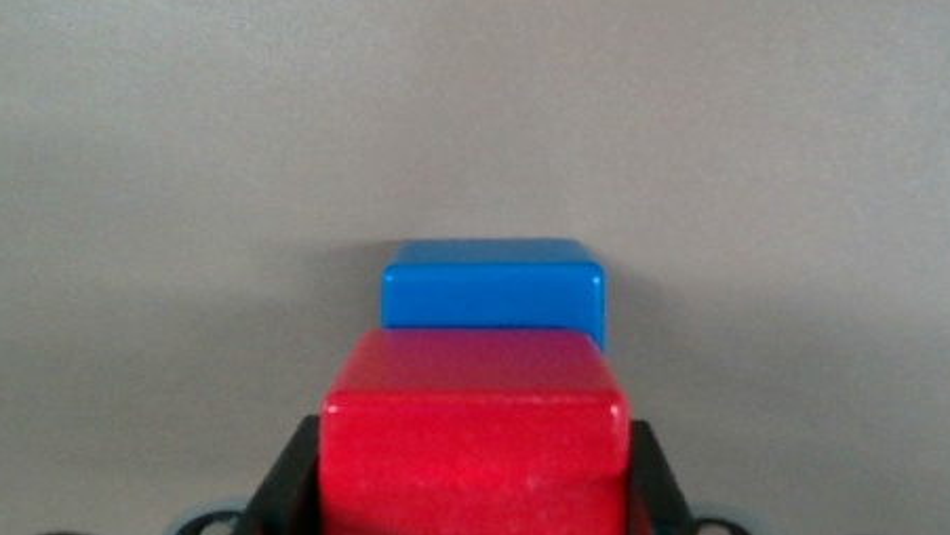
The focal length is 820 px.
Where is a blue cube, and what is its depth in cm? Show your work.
Pixel: (491, 291)
Endpoints: (383, 273), (605, 297)
Size in the image = sqrt((605 - 383)^2 + (297 - 273)^2) = 223 px
Real size ≈ 5.0 cm
Depth = focal length * real size / size in the image = 820 * 5.0 / 223 = 18.4 cm
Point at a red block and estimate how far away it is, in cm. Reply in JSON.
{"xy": [475, 491], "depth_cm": 13.5}
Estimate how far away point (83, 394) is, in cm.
22.0
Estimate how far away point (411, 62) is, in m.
0.223
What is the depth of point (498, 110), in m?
0.226
